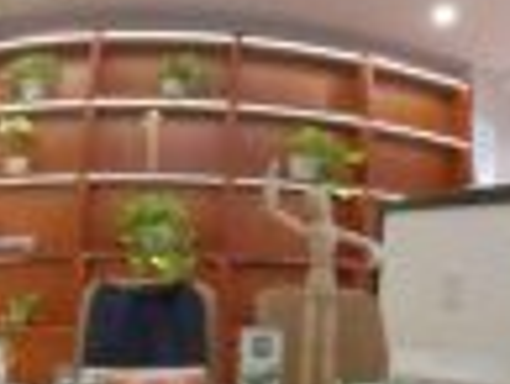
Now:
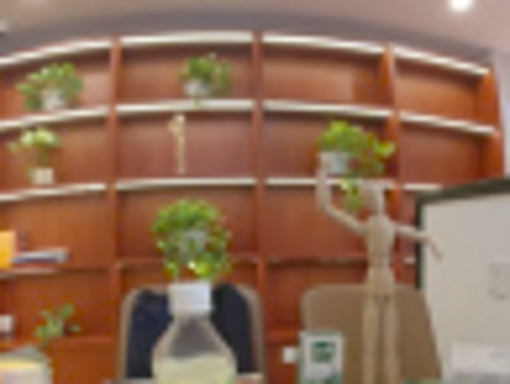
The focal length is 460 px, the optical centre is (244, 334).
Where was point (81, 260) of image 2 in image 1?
[48, 249]
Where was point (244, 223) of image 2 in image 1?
[209, 222]
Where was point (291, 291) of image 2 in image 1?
[250, 290]
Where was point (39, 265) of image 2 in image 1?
[7, 253]
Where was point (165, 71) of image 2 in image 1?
[144, 66]
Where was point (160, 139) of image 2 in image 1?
[133, 134]
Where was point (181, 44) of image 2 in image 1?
[162, 41]
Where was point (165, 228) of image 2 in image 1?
[132, 223]
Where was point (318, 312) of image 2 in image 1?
[269, 312]
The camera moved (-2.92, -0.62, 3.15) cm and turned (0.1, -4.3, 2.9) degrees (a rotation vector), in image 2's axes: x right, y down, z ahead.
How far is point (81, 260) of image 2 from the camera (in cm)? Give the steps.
Match in image 1: (48, 249)
Lens distortion: too large to triangulate
Depth ≈ 247.7 cm
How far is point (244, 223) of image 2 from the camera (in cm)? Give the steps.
Match in image 1: (209, 222)
Lens distortion: small
Corrected for the turn = (209, 222) rotated by (-0.1, 4.3, -2.9) degrees = (238, 224)
Shift in x = 238 − 244 = -6 px, too small to triangulate
Depth ≈ 253.7 cm
